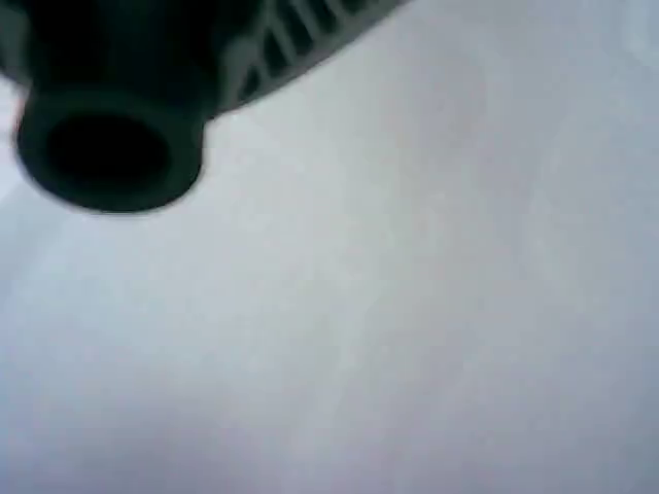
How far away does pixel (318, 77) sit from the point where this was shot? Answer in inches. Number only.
7.0
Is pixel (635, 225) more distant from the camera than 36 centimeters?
No
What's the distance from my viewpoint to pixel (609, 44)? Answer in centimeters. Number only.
17.0
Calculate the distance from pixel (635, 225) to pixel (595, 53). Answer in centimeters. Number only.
7.4
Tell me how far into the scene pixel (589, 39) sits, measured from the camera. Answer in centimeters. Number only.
16.9
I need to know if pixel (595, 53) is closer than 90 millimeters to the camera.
No
